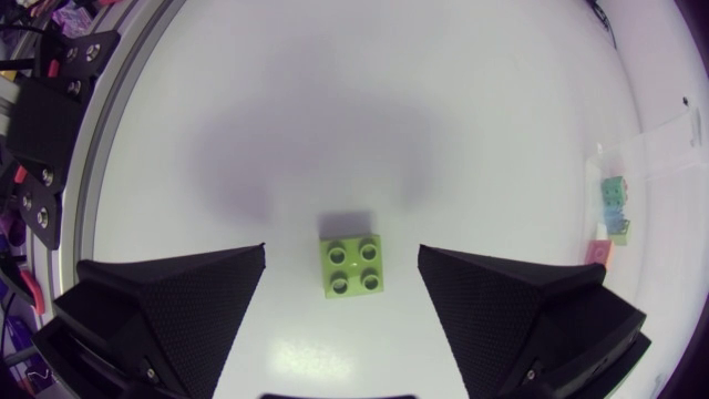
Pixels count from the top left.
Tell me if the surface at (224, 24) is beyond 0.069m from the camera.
Yes
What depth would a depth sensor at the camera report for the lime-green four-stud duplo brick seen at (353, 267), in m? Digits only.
0.128
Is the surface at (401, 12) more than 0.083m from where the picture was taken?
Yes
